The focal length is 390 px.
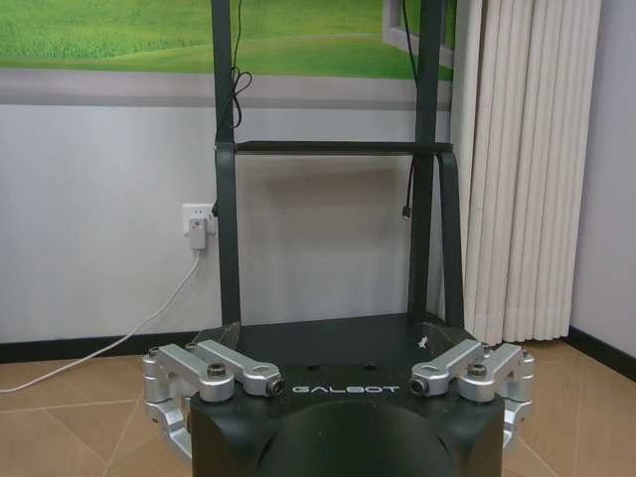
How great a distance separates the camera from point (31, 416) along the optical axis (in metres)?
0.859

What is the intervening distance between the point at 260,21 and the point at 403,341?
92.6 centimetres

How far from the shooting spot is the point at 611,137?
1.036m

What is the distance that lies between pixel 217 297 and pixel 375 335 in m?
0.465

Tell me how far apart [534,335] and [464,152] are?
0.595 metres

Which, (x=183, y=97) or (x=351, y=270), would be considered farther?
(x=351, y=270)

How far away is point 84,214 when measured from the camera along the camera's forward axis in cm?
104.1

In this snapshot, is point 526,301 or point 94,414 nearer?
point 94,414

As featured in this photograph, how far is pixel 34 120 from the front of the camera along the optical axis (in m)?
0.978

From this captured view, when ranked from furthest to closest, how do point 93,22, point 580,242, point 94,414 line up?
1. point 580,242
2. point 93,22
3. point 94,414

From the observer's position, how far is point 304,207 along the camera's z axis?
1.134 metres

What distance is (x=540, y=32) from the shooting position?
99.6cm

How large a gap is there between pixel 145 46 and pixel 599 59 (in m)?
1.212

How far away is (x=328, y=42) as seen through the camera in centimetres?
105.6

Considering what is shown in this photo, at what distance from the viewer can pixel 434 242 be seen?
1.182 meters

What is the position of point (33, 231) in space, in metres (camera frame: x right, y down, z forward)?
(-0.747, -0.027, 1.029)

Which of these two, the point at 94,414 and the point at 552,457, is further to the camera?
the point at 94,414

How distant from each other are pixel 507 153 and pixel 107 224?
1099mm

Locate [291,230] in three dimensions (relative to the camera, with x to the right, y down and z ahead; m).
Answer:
(-0.063, -0.032, 1.142)

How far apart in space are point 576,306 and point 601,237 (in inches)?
9.07

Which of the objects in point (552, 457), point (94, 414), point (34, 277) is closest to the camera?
point (552, 457)

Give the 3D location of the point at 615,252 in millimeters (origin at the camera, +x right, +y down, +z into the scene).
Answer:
(820, 32, 1044)

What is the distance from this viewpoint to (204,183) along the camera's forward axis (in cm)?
107.6
